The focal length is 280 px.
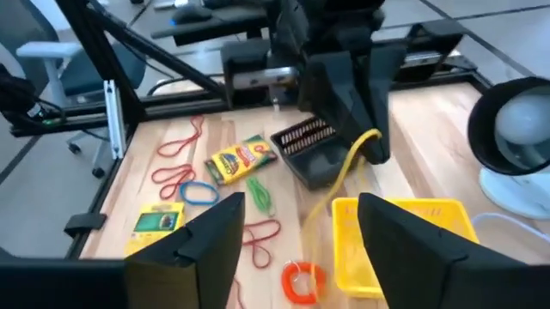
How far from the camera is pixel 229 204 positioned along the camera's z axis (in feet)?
0.297

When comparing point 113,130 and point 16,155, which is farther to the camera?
point 16,155

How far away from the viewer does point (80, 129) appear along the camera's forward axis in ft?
2.050

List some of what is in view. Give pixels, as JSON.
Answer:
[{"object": "yellow band", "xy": [344, 172]}]

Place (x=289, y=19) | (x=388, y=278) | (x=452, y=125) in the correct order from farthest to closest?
(x=452, y=125) > (x=289, y=19) > (x=388, y=278)

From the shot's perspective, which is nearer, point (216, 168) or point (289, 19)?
point (289, 19)

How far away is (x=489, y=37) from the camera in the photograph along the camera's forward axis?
2.474m

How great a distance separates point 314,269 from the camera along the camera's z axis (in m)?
0.348

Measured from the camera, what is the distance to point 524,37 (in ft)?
7.909

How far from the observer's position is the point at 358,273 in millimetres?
342

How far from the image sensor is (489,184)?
1.323ft

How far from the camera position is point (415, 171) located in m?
0.445

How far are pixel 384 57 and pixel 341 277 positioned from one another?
0.732ft

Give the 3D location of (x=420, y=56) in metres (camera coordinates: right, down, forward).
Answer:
(0.115, -0.079, 0.221)

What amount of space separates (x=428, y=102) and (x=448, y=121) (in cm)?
6.6

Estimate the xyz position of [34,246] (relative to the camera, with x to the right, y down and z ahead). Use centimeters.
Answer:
(-124.1, 46.9, 142.8)

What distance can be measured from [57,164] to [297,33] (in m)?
2.230

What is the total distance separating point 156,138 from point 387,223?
56.6 centimetres
